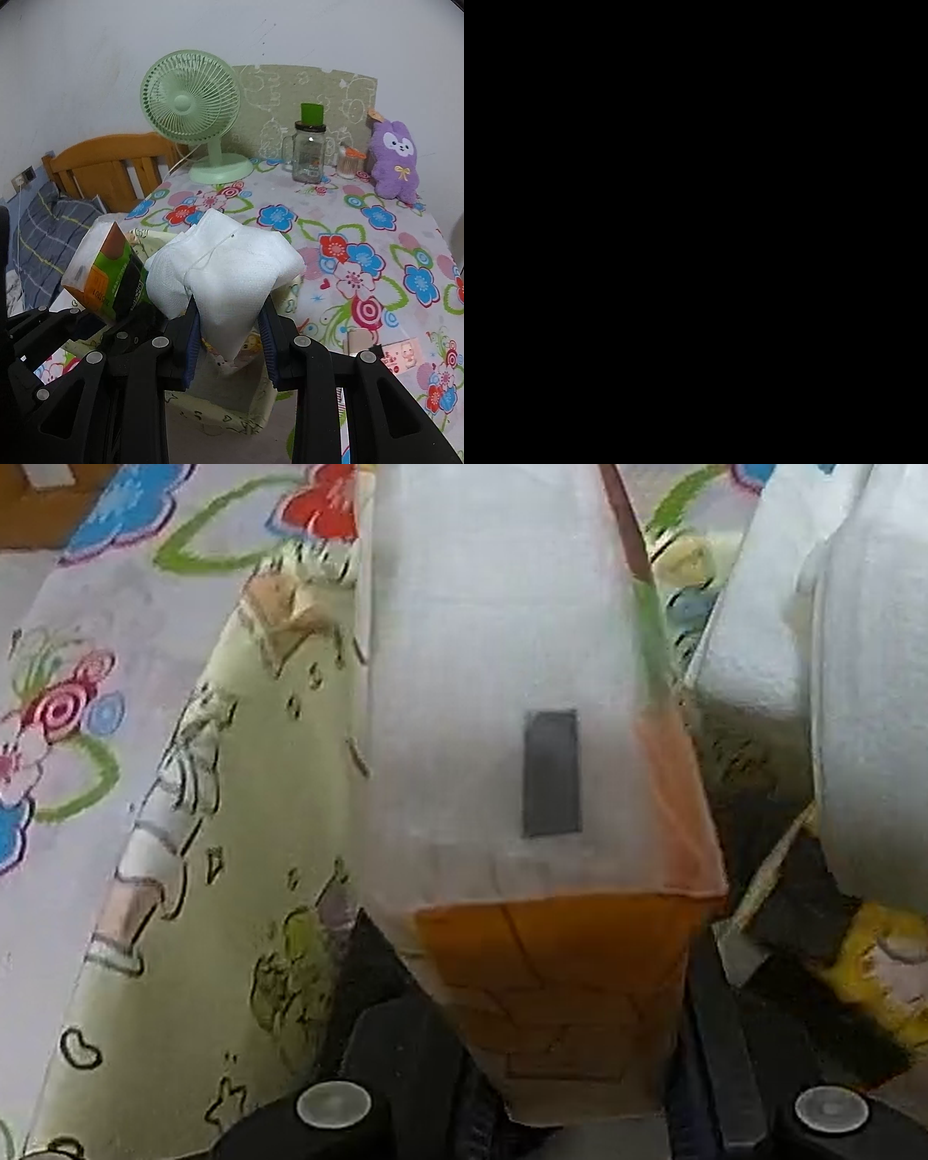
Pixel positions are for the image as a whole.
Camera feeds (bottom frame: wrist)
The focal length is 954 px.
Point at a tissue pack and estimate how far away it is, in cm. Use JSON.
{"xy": [526, 682], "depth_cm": 6.8}
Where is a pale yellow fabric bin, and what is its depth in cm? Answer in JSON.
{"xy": [186, 837], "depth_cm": 15.3}
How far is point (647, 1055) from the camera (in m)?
0.08
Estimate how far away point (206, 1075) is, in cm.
14.5
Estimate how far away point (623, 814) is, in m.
0.06
